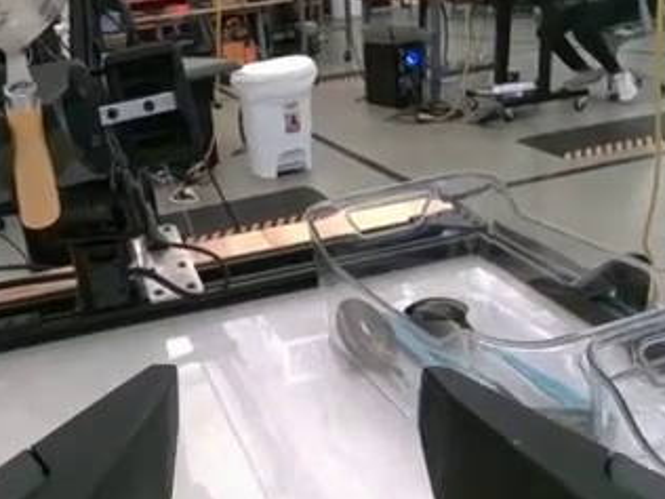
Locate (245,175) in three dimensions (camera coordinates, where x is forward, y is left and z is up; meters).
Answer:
(3.844, 0.505, 0.413)

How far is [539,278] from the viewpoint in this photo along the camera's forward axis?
2.048 ft

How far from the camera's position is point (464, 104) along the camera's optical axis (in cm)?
485.4

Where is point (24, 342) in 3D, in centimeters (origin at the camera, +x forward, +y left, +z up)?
(56.4, 27.0, -8.1)

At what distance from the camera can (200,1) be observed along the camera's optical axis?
476.3cm

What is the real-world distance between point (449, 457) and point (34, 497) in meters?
0.057

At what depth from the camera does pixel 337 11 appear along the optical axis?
17.250 ft

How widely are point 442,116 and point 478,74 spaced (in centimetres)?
58.7

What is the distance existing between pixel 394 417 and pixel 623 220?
271.5cm

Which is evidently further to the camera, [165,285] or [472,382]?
[165,285]

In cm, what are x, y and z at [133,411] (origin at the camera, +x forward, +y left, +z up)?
(8.2, 2.5, -2.0)

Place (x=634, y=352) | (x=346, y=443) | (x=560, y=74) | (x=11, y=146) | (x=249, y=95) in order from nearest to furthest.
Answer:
(x=11, y=146), (x=634, y=352), (x=346, y=443), (x=249, y=95), (x=560, y=74)

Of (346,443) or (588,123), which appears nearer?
(346,443)

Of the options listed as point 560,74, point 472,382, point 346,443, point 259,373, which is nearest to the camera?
point 472,382

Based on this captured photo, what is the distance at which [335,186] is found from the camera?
11.751ft

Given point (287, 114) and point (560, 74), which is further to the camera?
point (560, 74)

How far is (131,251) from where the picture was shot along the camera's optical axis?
0.621 m

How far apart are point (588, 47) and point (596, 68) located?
0.225 m

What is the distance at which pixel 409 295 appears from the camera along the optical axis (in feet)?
2.075

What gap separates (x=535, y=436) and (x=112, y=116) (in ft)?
1.079

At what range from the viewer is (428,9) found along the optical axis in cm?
500.4

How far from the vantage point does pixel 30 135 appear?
10.28 inches

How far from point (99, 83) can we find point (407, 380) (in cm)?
29.8
